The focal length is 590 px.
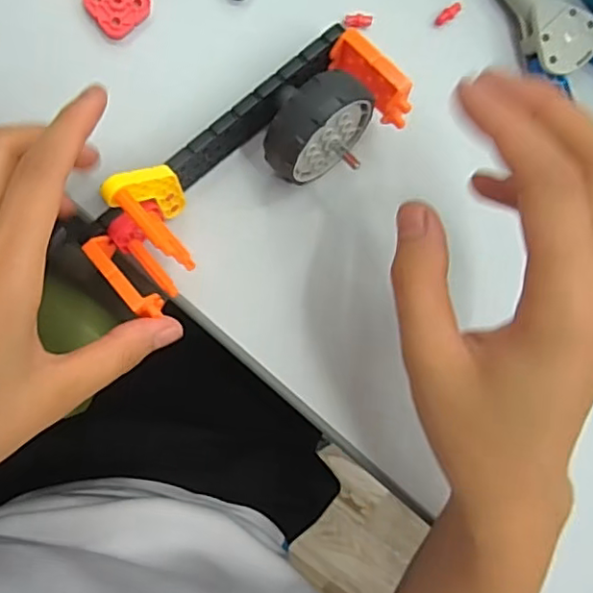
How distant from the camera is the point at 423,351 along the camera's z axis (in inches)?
9.08

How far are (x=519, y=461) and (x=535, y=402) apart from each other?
0.087 feet

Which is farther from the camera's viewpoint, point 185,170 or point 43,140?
point 185,170

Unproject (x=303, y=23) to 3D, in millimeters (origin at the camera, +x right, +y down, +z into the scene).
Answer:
(0, -128, 291)

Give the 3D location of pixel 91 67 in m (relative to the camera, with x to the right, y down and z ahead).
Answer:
(-0.096, -0.106, 0.266)

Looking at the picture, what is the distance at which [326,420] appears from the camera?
30.6 centimetres

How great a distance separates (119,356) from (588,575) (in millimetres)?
439

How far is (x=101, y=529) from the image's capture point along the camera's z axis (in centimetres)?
35.8

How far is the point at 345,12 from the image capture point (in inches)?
11.63

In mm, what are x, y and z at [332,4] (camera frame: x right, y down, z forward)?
(13, -137, 294)

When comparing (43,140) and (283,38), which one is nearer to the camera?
(43,140)

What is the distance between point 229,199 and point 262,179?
0.019 metres

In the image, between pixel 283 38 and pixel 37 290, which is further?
pixel 283 38

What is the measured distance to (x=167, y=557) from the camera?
0.354 meters

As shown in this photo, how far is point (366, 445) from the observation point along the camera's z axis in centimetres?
31.4

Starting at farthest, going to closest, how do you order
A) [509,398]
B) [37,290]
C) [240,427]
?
[240,427] > [509,398] > [37,290]

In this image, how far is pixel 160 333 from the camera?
24.4cm

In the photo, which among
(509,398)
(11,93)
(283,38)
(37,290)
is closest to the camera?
(37,290)

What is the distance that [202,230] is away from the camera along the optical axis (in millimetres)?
286

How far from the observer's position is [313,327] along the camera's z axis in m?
0.304

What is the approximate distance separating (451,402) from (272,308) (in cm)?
10.3

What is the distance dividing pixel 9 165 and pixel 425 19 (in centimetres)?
21.2

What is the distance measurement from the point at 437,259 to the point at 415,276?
0.010 metres
